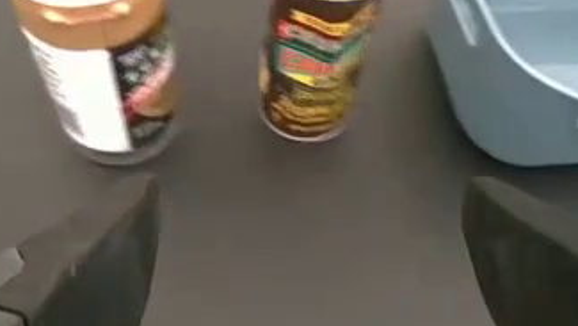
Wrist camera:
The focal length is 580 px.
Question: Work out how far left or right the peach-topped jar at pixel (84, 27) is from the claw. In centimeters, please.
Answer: 7 centimeters left

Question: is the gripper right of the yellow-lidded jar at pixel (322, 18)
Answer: No

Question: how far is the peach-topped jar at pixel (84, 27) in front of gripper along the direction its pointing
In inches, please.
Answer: 4 inches

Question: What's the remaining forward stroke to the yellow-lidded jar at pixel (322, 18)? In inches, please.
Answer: 5 inches

